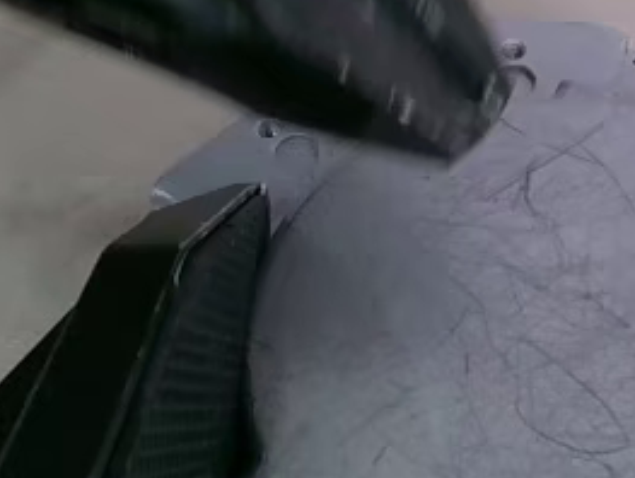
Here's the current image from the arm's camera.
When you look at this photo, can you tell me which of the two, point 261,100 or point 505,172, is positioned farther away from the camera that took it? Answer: point 505,172
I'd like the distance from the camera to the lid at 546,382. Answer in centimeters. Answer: 8.6cm
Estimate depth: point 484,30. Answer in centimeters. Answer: 8.0cm
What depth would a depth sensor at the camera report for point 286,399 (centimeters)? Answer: 8.8cm
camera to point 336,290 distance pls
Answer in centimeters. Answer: 9.4cm
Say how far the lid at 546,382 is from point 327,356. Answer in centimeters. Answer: 2.0cm
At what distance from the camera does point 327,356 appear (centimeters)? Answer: 9.0cm
